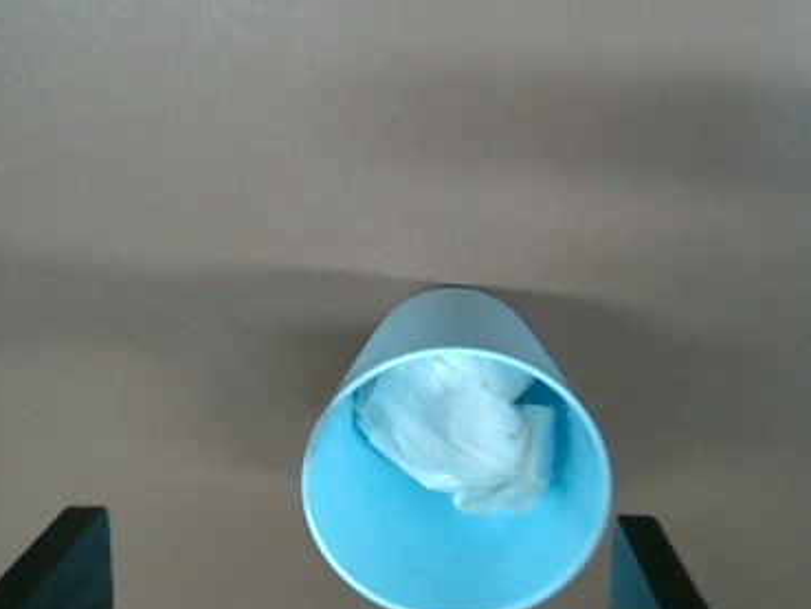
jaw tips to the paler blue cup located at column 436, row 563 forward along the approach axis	74 mm
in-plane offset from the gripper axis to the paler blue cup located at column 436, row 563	right 16 mm; down 37 mm
